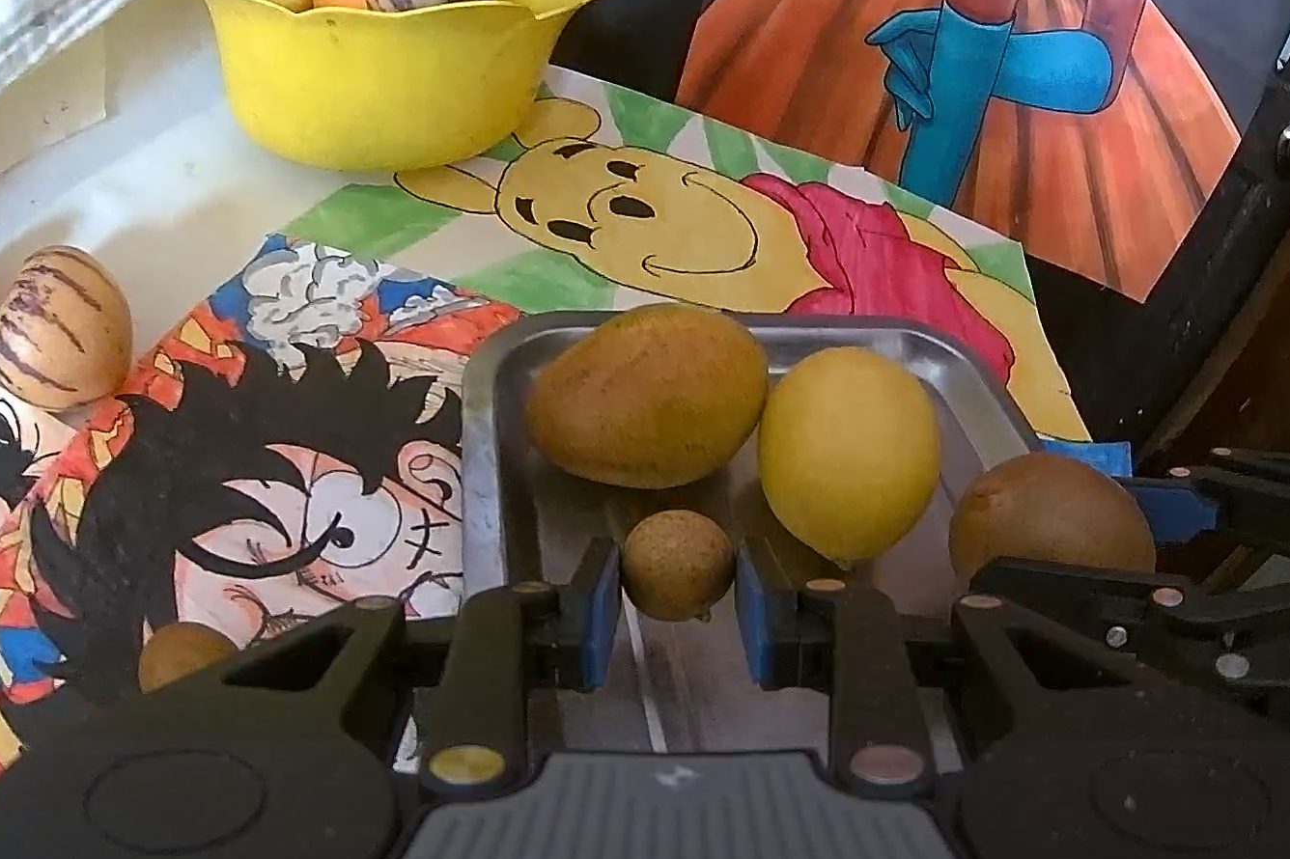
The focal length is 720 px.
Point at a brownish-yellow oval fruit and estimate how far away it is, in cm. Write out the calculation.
Location: (647, 395)
Edge pixels: (531, 380), (762, 411)
Size in the image = √((762 − 531)² + (411 − 380)²) = 233 px
Physical size ≈ 6.7 cm
Depth = focal length × physical size / size in the image = 720 × 6.7 / 233 = 20.7 cm
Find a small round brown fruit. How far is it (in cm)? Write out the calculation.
Location: (676, 564)
Edge pixels: (677, 510), (677, 622)
Size in the image = 622 − 510 = 112 px
Physical size ≈ 2.2 cm
Depth = focal length × physical size / size in the image = 720 × 2.2 / 112 = 14.1 cm
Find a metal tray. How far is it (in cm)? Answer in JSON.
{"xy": [488, 448], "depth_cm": 20.4}
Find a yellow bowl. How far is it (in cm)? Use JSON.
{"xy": [381, 91], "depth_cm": 26.7}
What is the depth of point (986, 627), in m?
0.085
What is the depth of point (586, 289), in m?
0.292
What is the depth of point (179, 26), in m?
0.291
